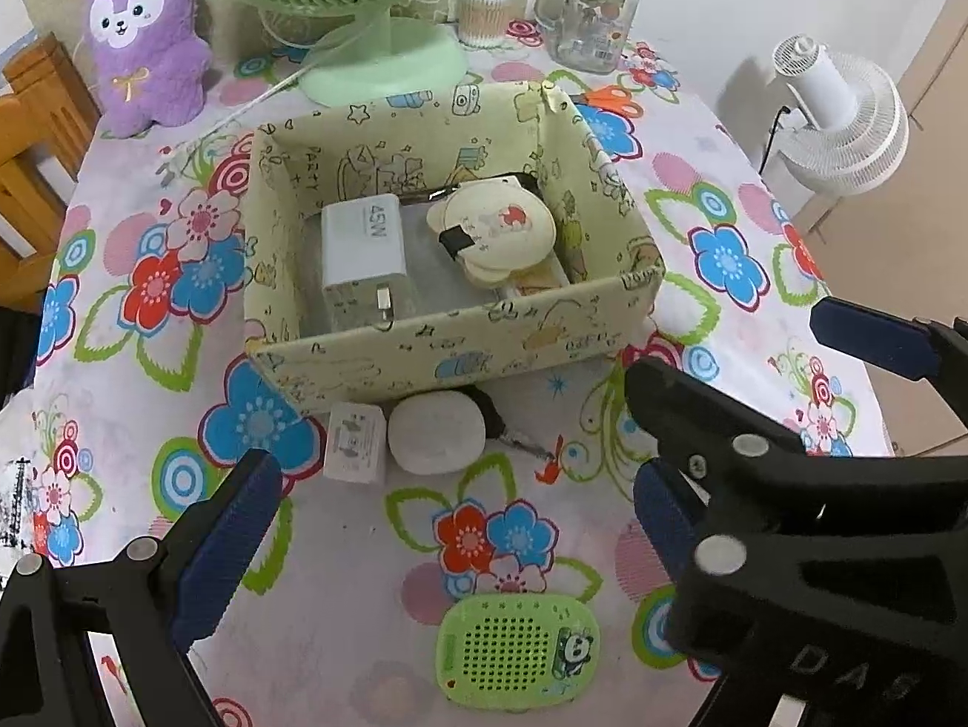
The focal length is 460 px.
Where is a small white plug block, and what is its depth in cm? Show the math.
Location: (356, 441)
Edge pixels: (353, 483), (360, 403)
Size in pixels = √((360 - 353)² + (483 - 403)²) = 80 px
True size ≈ 4.0 cm
Depth = focal length × true size / size in pixels = 460 × 4.0 / 80 = 23.0 cm
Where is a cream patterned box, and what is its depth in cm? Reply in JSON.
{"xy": [451, 343], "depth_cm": 19.9}
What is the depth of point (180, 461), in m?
0.244
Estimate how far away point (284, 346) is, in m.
0.178
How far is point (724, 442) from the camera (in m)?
0.076
